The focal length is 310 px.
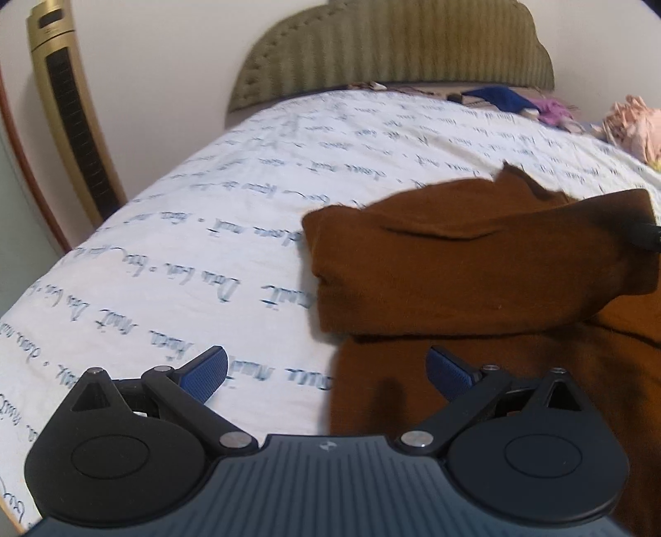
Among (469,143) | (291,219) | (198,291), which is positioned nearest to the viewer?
(198,291)

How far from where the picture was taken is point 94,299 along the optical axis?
0.23m

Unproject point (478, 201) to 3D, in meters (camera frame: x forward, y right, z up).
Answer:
(0.323, 0.177, 0.086)

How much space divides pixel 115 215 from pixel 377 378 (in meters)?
0.40

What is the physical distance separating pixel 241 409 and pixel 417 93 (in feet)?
3.71

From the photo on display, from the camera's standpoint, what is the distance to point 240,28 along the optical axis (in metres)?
0.73

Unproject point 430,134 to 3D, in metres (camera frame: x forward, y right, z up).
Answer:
(0.454, 0.170, 0.232)

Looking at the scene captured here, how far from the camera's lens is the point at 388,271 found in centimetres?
22.0

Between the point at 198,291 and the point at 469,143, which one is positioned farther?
the point at 469,143

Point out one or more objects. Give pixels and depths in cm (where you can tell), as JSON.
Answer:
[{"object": "brown garment", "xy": [475, 264], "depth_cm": 21.9}, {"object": "gold tower fan", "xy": [62, 116]}]

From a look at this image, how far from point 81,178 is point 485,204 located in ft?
2.89

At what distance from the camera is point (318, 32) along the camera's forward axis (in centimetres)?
80.9

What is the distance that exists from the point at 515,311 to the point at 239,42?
104.8cm

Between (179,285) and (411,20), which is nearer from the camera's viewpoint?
(179,285)

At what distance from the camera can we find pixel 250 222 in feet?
1.01

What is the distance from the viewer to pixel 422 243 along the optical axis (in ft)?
0.77

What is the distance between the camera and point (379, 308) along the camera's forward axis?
7.91 inches

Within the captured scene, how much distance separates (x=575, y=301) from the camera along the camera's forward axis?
0.18 metres
